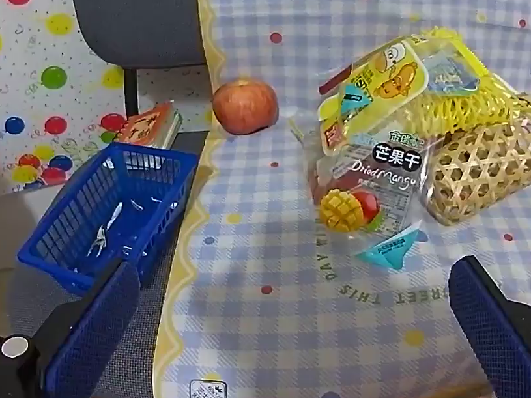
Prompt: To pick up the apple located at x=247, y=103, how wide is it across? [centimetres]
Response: ~8.2 cm

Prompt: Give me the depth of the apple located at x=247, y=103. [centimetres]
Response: ~49.2 cm

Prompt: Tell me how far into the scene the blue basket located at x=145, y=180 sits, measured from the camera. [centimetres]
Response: ~41.0 cm

